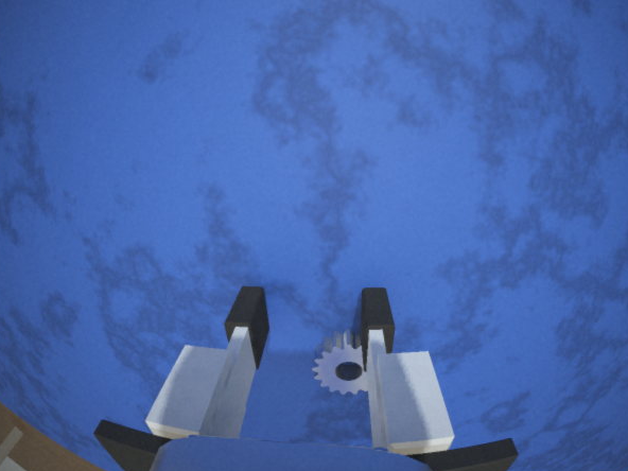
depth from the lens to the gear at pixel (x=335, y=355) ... 12.8cm
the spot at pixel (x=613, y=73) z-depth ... 8.4cm
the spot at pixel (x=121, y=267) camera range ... 13.5cm
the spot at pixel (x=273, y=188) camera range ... 11.5cm
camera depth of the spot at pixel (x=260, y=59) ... 9.9cm
